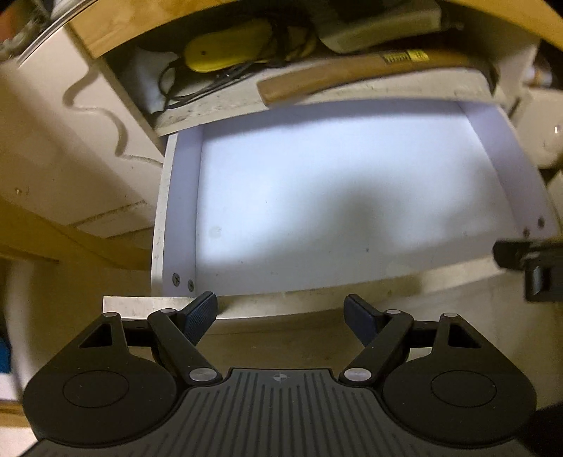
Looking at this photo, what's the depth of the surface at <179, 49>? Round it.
22 cm
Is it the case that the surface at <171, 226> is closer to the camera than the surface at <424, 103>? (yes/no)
yes
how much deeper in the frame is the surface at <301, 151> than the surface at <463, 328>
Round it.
24 cm
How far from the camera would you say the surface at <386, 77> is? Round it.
23 cm
